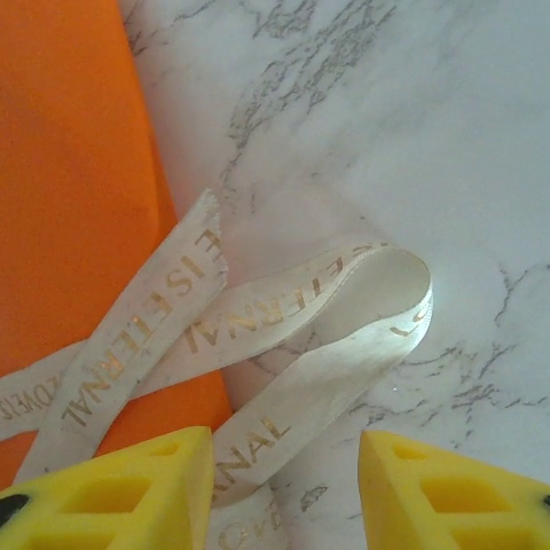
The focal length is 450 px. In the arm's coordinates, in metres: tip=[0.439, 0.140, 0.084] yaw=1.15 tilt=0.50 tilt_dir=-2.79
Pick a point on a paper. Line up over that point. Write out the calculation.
Paper: pixel (45, 206)
Where the gripper would land: (353, 374)
Error right in the picture ≈ -0.107 m
Error up in the picture ≈ 0.056 m
Picture right, in the arm's axes = (cos(yaw), sin(yaw)) = (cos(1.15), sin(1.15)) = (0.408, 0.913)
Picture up, in the arm's axes = (-sin(yaw), cos(yaw)) = (-0.913, 0.408)
Move = error right · picture right + error up · picture up = -0.107 · (0.408, 0.913) + 0.056 · (-0.913, 0.408) = (-0.095, -0.075) m
Goal = tip + move = (0.439, 0.140) + (-0.095, -0.075) = (0.344, 0.065) m
Distance to move = √((-0.095)² + (-0.075)²) = 0.121 m
Lined up already (within 0.02 m)? 0.121 ≥ 0.02, so no
